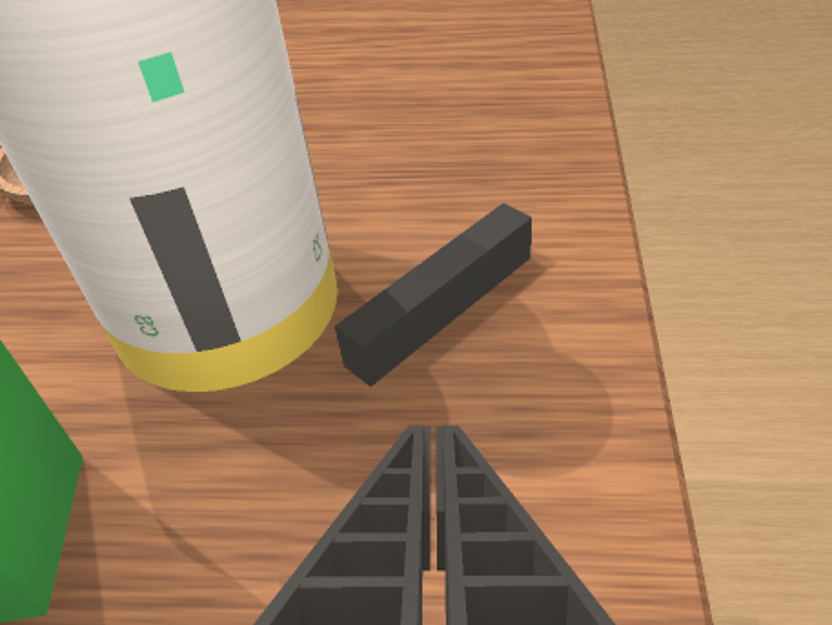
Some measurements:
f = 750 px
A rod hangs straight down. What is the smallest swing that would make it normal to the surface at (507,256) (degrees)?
90

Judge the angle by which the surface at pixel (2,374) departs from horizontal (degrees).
90

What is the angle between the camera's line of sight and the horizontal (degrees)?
46

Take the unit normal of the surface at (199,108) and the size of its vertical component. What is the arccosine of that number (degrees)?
90

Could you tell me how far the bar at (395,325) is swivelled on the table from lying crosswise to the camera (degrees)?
45

